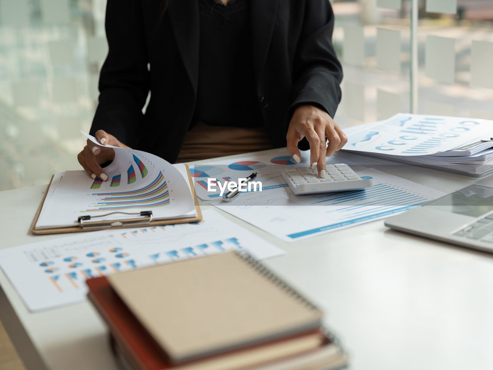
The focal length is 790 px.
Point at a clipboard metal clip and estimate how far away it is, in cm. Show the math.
Position in the image: (115, 223)
Edges: (79, 223), (151, 217)
Size in the image = √((151 - 79)² + (223 - 217)²) = 72 px
Real size ≈ 9.8 cm
Depth = focal length × real size / size in the image = 790 × 9.8 / 72 = 107.5 cm
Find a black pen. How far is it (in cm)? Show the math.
Position in the image: (236, 190)
Edges: (223, 201), (256, 172)
Size in the image = √((256 - 223)² + (201 - 172)²) = 44 px
Real size ≈ 6.5 cm
Depth = focal length × real size / size in the image = 790 × 6.5 / 44 = 116.7 cm
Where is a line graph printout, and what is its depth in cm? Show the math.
Position in the image: (334, 211)
Edges: (213, 205), (443, 193)
Size in the image = √((443 - 213)² + (205 - 193)²) = 230 px
Real size ≈ 32.7 cm
Depth = focal length × real size / size in the image = 790 × 32.7 / 230 = 112.3 cm
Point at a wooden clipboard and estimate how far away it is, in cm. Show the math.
Position in the image: (148, 224)
Edges: (31, 226), (200, 207)
Size in the image = √((200 - 31)² + (226 - 207)²) = 170 px
Real size ≈ 22.6 cm
Depth = focal length × real size / size in the image = 790 × 22.6 / 170 = 105.0 cm
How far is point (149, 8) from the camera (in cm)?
151.6
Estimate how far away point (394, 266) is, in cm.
93.3
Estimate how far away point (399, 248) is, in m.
0.975
